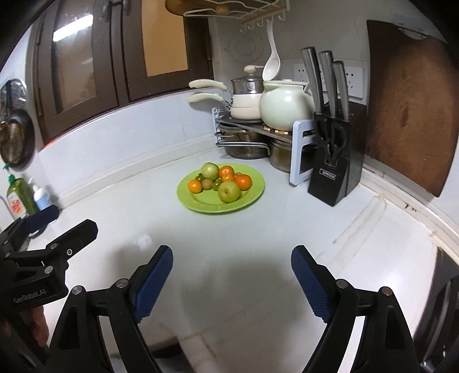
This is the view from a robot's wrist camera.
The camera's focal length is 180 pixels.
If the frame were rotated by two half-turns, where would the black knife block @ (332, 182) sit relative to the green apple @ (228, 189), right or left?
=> Right.
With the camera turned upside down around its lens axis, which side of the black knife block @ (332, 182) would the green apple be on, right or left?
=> Right.
